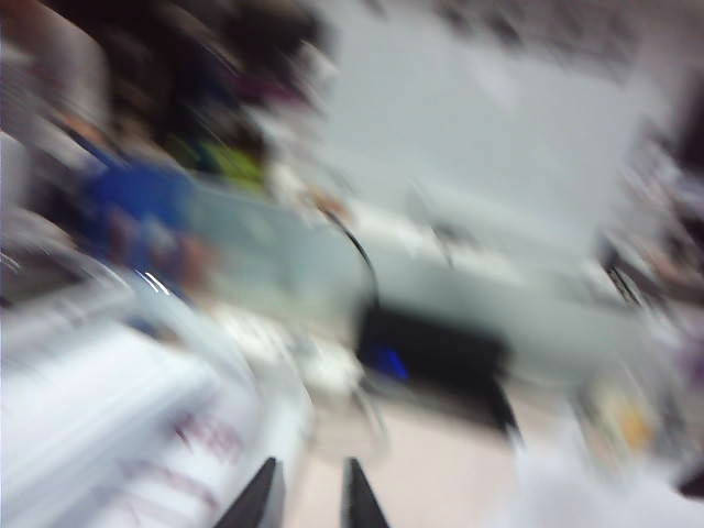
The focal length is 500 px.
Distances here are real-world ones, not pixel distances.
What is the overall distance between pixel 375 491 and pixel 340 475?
40mm

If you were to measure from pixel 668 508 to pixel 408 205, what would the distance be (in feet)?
1.93

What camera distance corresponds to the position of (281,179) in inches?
41.53

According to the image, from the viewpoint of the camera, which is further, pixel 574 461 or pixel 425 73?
pixel 425 73

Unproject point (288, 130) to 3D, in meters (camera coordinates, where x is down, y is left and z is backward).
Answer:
(-0.287, 0.155, -1.063)

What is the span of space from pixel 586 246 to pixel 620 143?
174 millimetres

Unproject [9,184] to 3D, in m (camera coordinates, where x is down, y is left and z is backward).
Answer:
(-0.096, 0.418, -0.594)

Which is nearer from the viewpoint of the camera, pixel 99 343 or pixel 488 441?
pixel 99 343

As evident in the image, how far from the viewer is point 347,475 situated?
53.9 centimetres

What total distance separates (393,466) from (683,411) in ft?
1.69

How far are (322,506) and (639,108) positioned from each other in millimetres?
727

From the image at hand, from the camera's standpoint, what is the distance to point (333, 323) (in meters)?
0.81

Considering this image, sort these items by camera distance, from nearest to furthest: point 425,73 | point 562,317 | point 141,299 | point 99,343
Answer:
point 99,343 < point 141,299 < point 562,317 < point 425,73

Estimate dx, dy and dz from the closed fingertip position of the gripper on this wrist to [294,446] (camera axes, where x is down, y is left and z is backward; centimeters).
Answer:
(15.1, 6.1, -42.9)

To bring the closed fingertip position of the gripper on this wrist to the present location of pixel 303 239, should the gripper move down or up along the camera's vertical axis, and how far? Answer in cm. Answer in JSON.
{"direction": "up", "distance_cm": 7.8}

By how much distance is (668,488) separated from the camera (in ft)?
2.14

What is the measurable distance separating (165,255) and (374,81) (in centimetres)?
46.4

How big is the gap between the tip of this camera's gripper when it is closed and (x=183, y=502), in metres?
0.39

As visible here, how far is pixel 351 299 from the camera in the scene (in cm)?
78.9

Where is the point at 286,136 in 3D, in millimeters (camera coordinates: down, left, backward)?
(-272, 159, -1058)

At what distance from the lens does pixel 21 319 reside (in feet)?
1.45

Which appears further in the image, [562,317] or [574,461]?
[562,317]

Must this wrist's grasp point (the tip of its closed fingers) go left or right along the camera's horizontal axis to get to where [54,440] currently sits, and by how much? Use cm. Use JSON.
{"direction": "left", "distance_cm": 23.0}

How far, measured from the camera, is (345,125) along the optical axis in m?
0.93

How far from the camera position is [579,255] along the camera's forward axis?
0.86 metres

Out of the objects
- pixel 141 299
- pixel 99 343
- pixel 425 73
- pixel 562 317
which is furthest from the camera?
pixel 425 73

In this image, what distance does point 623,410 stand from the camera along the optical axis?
0.61 metres
